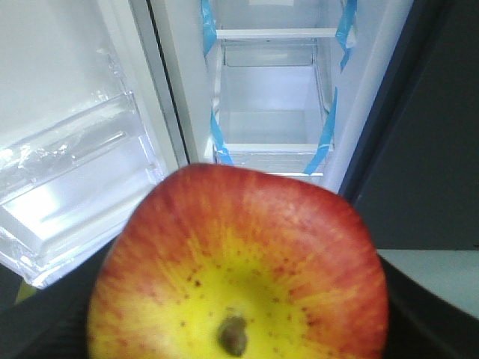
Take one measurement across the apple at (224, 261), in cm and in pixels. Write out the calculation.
True size ≈ 6.1 cm
Edge pixels: (105, 261), (379, 261)
Size in the image = 379 − 105 = 274 px
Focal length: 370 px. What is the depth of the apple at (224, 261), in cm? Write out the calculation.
Distance = focal length × true size / size in the image = 370 × 6.1 / 274 = 8.2 cm
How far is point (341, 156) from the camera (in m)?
0.895
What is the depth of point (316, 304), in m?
0.075
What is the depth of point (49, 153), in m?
0.479
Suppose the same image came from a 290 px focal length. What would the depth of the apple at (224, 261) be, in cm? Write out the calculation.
Distance = focal length × true size / size in the image = 290 × 6.1 / 274 = 6.5 cm
